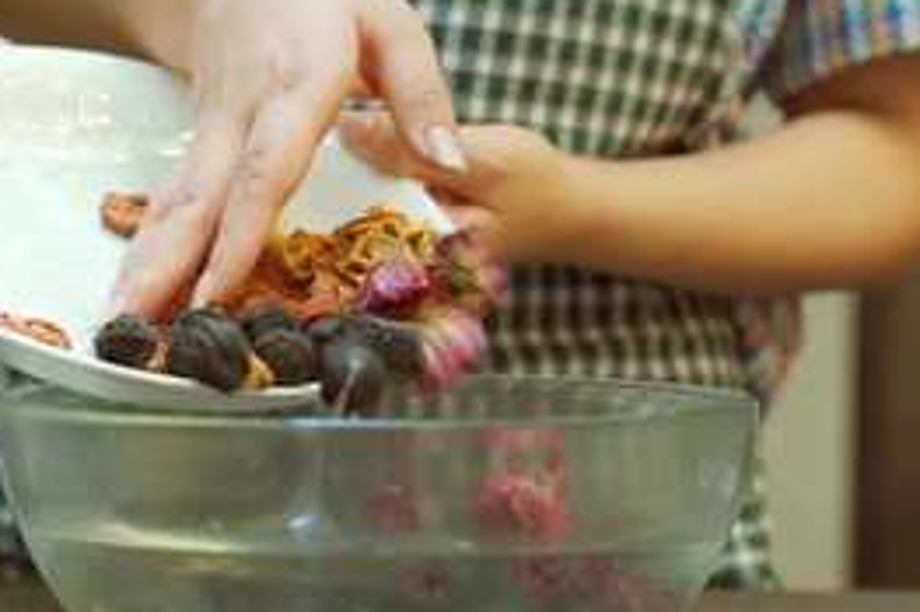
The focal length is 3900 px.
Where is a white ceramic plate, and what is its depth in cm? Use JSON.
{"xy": [33, 201], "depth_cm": 153.4}
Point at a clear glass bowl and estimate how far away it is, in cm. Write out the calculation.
Position in the image: (383, 547)
Edges: (33, 554), (725, 533)
Apparent span = √((725 - 33)² + (554 - 533)²) = 692 px
True span ≈ 21.3 cm
Depth = focal length · true span / apparent span = 3900 · 21.3 / 692 = 120.0 cm
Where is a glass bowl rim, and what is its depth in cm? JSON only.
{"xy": [376, 424], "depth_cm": 117.6}
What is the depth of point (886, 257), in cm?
190.7
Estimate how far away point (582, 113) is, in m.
1.84
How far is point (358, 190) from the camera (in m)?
1.56
